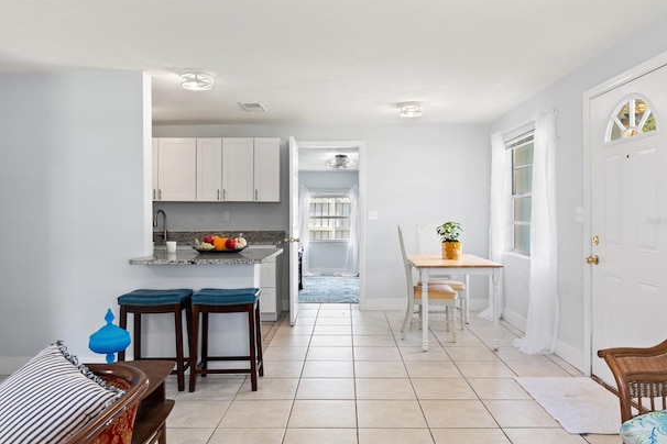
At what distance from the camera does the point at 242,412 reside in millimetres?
2777

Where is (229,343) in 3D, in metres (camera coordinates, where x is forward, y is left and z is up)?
(3.43, 0.81, -0.94)

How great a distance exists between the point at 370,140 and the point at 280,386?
3.47 metres

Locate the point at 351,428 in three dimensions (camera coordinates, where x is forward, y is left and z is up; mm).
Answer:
(2562, -105, -1192)

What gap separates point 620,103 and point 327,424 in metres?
2.85

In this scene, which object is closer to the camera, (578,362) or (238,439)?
(238,439)

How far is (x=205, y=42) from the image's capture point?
9.76 feet

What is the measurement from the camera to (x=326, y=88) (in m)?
4.04

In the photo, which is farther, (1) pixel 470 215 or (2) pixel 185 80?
(1) pixel 470 215

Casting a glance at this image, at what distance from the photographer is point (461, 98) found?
4.43m

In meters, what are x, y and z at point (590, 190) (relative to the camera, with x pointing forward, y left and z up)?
(3.34, -1.94, 0.24)

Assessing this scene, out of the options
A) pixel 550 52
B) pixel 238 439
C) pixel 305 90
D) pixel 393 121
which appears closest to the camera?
pixel 238 439

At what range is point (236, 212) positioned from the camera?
18.7 ft

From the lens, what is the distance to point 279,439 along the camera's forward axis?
7.99 feet

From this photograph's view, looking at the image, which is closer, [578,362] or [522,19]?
[522,19]

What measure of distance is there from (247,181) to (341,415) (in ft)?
11.0

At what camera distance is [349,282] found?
28.1 ft

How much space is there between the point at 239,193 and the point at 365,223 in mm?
1632

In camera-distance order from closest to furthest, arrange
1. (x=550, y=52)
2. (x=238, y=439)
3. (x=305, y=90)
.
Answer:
(x=238, y=439), (x=550, y=52), (x=305, y=90)

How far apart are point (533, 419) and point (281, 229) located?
3.74m

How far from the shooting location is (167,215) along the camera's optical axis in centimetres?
571

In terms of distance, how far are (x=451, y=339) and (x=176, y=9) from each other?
3.65 metres

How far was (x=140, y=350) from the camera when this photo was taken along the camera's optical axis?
11.0ft
